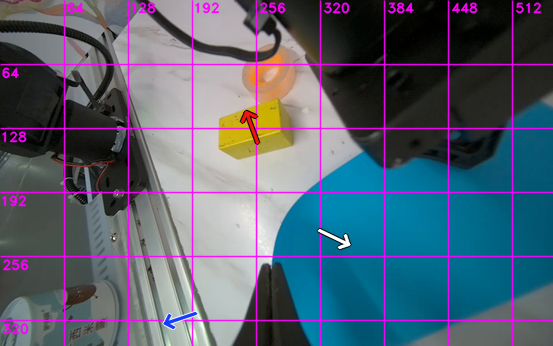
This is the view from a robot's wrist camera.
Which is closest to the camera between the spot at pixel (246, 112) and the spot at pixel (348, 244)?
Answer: It's the spot at pixel (348, 244).
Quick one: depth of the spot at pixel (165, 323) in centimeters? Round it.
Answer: It's about 18 centimetres away.
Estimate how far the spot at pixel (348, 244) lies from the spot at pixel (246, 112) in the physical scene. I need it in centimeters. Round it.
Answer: Approximately 12 centimetres.
